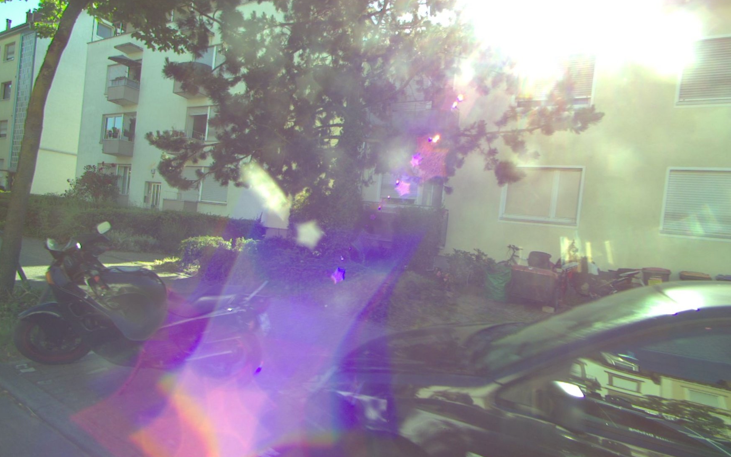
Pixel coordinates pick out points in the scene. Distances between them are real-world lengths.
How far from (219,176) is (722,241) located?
11897 millimetres

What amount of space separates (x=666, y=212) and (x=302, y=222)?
32.2 ft

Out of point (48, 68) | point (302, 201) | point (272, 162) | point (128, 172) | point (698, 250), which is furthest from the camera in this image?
point (128, 172)

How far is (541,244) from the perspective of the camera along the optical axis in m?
12.1

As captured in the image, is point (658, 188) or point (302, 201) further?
point (302, 201)

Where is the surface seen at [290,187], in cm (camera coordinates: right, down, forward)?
(-188, -98, 1030)

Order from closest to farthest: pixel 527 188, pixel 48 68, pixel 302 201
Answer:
1. pixel 48 68
2. pixel 527 188
3. pixel 302 201

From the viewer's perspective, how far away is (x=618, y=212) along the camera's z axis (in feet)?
36.8

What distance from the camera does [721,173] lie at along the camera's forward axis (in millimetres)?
10331

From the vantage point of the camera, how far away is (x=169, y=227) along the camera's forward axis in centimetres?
1317

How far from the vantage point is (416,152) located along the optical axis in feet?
33.5

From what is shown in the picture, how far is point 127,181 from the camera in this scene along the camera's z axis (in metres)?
23.4

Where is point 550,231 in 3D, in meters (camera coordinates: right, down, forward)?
(5.28, 0.10, 12.01)

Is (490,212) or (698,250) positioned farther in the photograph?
(490,212)

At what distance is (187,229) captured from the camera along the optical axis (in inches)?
557

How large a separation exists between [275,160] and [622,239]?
30.2ft

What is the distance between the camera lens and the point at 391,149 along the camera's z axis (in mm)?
8694

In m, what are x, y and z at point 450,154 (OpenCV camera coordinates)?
(1.58, -1.32, 7.79)

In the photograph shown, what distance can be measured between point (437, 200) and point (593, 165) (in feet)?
15.1

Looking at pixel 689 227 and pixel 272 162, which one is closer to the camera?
pixel 272 162

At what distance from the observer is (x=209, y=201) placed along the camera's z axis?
64.1 feet

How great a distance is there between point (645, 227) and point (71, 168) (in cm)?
3528

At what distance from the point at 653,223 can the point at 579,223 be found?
1.68 metres
